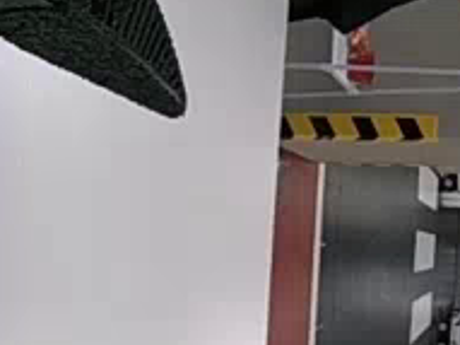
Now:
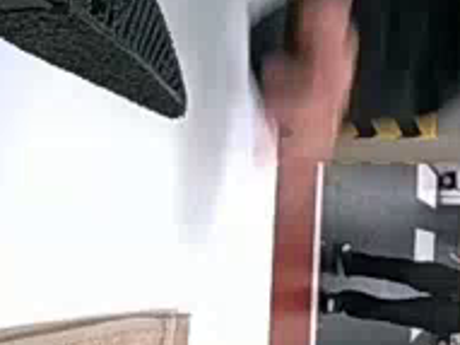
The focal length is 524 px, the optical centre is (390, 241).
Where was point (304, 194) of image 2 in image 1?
[305, 195]
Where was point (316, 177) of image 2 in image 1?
[317, 178]
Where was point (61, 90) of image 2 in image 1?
[60, 91]
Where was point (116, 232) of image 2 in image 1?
[114, 234]
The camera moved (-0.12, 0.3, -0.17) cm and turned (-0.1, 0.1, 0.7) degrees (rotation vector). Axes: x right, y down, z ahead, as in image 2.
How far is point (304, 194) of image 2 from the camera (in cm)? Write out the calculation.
In image 1: (305, 195)
Lens distortion: small
With the camera's turn undone = (305, 195) rotated by (0.1, -0.1, -0.7) degrees = (303, 195)
Disparity in x = 303 - 304 = -1 px, too small to triangulate
Depth ~ 297.7 cm
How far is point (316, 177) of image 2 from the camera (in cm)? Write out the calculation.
In image 1: (317, 178)
Lens distortion: small
With the camera's turn undone = (317, 178) rotated by (0.1, -0.1, -0.7) degrees = (315, 178)
Disparity in x = 315 - 316 = -1 px, too small to triangulate
Depth ~ 314.4 cm
